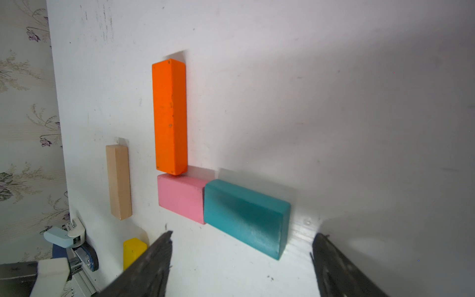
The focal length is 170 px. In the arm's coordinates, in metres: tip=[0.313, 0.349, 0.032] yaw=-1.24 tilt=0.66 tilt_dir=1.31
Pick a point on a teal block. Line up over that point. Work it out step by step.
Teal block: pixel (245, 217)
Where the gripper would land: (254, 235)
Offset right in the image ≈ -0.005 m
Offset up in the image ≈ 0.009 m
Image right, in the arm's axes = (cos(yaw), sin(yaw)) = (cos(-1.24), sin(-1.24)) = (0.325, -0.946)
Image up, in the arm's axes = (-sin(yaw), cos(yaw)) = (0.946, 0.325)
Move = offset right × image right + offset up × image up = -0.005 × (0.325, -0.946) + 0.009 × (0.946, 0.325) = (0.007, 0.008) m
Target = tip + move = (0.313, 0.349) + (0.007, 0.008) = (0.320, 0.357) m
Distance to move = √(0.007² + 0.008²) = 0.011 m
Lined up to begin with (within 0.02 m)? 0.011 < 0.02, so yes
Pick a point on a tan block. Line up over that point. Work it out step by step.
Tan block: pixel (118, 181)
Where the gripper would land: (254, 235)
Offset right in the image ≈ -0.182 m
Offset up in the image ≈ 0.001 m
Image right, in the arm's axes = (cos(yaw), sin(yaw)) = (cos(-1.24), sin(-1.24)) = (0.325, -0.946)
Image up, in the arm's axes = (-sin(yaw), cos(yaw)) = (0.946, 0.325)
Move = offset right × image right + offset up × image up = -0.182 × (0.325, -0.946) + 0.001 × (0.946, 0.325) = (-0.058, 0.172) m
Target = tip + move = (0.313, 0.349) + (-0.058, 0.172) = (0.255, 0.521) m
Distance to move = √((-0.058)² + 0.172²) = 0.182 m
Lined up to begin with (within 0.02 m)? 0.182 ≥ 0.02, so no
